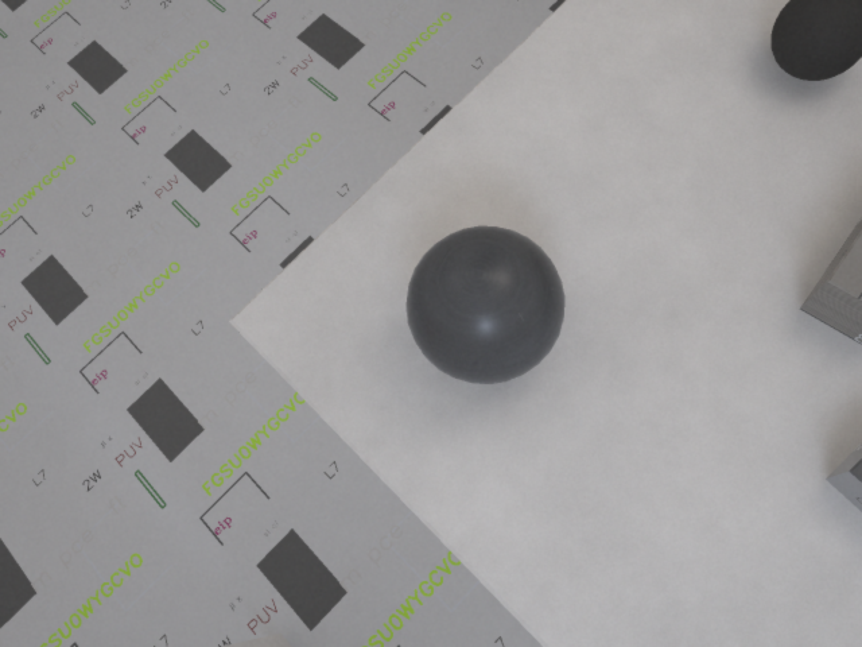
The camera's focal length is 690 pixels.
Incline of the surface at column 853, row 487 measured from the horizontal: 90 deg
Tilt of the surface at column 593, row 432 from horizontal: 0 deg
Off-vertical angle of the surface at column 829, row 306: 0 deg
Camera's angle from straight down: 21 deg
